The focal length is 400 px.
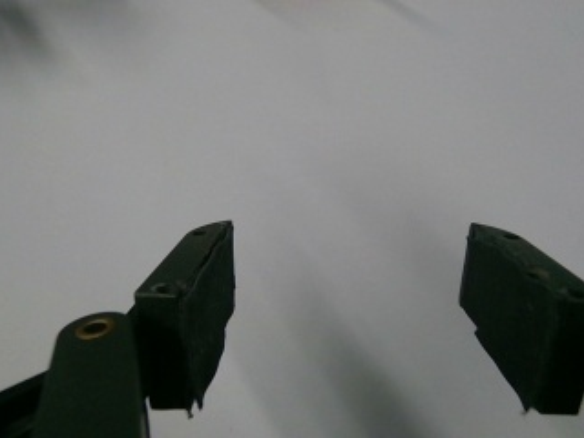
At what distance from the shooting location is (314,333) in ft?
0.508

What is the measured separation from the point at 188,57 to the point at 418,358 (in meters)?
0.228

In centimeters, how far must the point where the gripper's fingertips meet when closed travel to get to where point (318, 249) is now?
6.3

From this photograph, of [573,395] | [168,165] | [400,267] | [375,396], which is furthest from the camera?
[168,165]

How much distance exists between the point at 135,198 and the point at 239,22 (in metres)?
0.154

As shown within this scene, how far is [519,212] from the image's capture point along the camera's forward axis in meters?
0.174

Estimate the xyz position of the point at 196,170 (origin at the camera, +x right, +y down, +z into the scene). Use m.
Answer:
(-0.049, -0.025, 0.208)

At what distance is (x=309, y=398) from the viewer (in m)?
0.142

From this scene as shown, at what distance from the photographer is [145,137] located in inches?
8.89

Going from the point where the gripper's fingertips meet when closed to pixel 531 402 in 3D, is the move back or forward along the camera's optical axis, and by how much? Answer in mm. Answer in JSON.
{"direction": "back", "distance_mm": 41}

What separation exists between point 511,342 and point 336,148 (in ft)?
0.470

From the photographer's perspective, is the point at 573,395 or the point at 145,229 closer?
the point at 573,395

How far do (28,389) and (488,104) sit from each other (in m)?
0.228

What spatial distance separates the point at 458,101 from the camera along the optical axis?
8.46 inches

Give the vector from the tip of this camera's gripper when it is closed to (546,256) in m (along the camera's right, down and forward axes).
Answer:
(0.038, 0.001, -0.034)

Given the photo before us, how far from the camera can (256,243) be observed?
7.09 inches

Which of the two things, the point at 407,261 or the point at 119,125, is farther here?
the point at 119,125

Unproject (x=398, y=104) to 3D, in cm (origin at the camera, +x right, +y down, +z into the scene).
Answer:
(5.9, -6.3, 21.8)

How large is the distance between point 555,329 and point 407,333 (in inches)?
3.48

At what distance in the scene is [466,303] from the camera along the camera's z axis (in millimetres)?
98

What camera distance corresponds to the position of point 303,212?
0.611 ft

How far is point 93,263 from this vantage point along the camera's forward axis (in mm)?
184

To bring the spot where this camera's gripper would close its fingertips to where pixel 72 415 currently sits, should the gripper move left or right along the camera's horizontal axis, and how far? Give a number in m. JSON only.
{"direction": "left", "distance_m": 0.042}

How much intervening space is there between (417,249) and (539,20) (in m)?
0.194

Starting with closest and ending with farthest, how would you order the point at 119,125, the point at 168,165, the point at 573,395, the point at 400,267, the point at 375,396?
the point at 573,395 < the point at 375,396 < the point at 400,267 < the point at 168,165 < the point at 119,125

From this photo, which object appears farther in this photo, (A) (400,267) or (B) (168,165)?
(B) (168,165)

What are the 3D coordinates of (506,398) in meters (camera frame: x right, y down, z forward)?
(0.075, 0.063, 0.134)
